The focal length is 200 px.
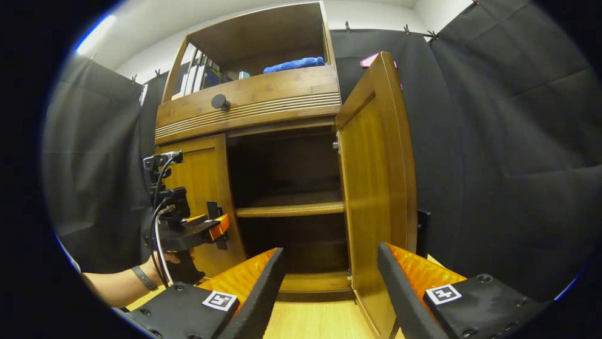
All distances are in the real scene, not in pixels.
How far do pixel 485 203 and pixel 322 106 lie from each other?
39.48 inches

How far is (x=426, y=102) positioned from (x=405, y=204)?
0.972 metres

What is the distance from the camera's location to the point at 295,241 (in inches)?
31.99

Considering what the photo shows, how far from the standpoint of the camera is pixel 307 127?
18.17 inches

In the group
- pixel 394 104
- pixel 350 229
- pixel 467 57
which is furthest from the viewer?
pixel 467 57

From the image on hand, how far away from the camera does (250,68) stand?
0.816 m

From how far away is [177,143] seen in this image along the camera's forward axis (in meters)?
0.466

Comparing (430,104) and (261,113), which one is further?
(430,104)

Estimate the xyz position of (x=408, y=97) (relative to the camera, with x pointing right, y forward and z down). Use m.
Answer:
(0.542, 0.820, -0.422)

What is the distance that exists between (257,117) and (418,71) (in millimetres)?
962

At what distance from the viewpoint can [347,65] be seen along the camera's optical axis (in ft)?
2.816

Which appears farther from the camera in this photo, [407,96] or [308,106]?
[407,96]

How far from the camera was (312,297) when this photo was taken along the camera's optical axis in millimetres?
503

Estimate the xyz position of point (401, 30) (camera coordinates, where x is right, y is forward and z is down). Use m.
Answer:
(0.607, 0.813, -1.024)

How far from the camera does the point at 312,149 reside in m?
0.789

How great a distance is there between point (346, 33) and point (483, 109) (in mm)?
925

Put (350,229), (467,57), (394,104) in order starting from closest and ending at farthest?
(394,104), (350,229), (467,57)

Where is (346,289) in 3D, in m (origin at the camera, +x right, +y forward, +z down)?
(0.127, 0.481, 0.422)

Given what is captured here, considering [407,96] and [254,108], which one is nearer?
[254,108]

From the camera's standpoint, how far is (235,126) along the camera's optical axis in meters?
0.448

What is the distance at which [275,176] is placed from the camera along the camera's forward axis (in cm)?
81.2

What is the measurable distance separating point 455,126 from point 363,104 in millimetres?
939

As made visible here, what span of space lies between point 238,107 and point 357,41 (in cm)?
90.2
